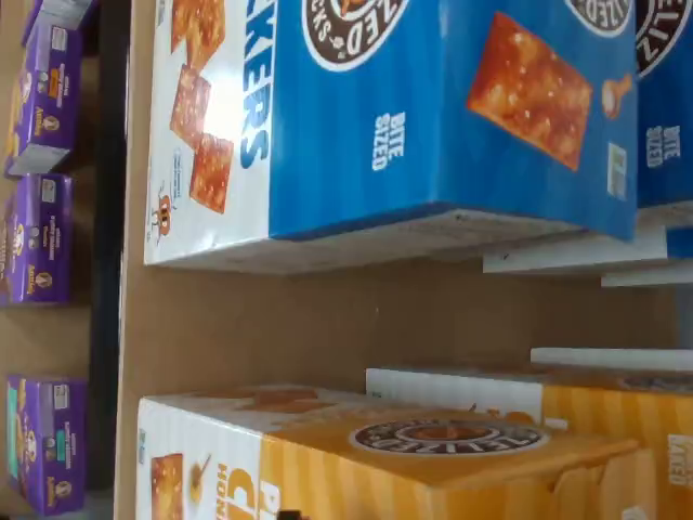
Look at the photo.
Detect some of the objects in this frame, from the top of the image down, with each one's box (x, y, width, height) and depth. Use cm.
blue cracker box: [145, 0, 493, 272], 19.1 cm
blue cracker box: [637, 0, 56, 223], 22.7 cm
purple snack box: [4, 24, 78, 153], 72.4 cm
purple snack box: [0, 173, 74, 134], 71.3 cm
yellow cracker box: [367, 365, 326, 155], 22.9 cm
purple snack box: [6, 375, 81, 141], 70.2 cm
yellow cracker box: [136, 386, 520, 134], 19.9 cm

